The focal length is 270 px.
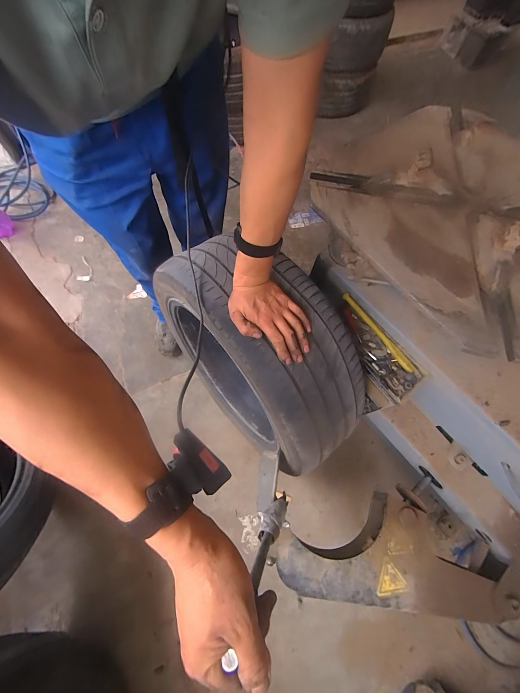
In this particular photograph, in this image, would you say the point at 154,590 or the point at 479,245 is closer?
the point at 479,245

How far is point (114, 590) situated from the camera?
2.404 feet

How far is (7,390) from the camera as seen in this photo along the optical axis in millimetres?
180

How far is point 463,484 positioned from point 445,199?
25.32 inches

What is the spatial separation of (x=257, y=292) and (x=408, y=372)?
40.6 centimetres

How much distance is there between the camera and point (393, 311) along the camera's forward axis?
0.631 meters

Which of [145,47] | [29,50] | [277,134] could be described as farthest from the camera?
[277,134]

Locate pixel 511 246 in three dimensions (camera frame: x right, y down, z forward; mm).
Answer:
(405, -161, 432)

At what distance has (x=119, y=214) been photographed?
23.06 inches

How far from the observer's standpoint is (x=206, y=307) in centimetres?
47.1

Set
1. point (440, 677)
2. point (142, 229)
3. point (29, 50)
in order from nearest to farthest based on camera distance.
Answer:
point (29, 50)
point (142, 229)
point (440, 677)

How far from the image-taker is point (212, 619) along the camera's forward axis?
0.206m

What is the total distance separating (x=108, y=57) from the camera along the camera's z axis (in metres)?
0.190

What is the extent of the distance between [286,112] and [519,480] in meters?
0.793

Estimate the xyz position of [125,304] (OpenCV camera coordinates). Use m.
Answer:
(-0.576, -0.179, 1.147)

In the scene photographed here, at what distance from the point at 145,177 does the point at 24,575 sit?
111.4 centimetres

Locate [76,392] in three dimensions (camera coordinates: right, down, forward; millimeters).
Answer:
(-140, 36, 205)

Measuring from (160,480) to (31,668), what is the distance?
657 millimetres

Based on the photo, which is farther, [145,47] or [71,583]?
[71,583]

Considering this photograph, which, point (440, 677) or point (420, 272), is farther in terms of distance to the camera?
point (440, 677)

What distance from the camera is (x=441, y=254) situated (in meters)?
0.473

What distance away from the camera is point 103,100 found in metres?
0.218

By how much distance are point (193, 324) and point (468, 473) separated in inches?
32.83
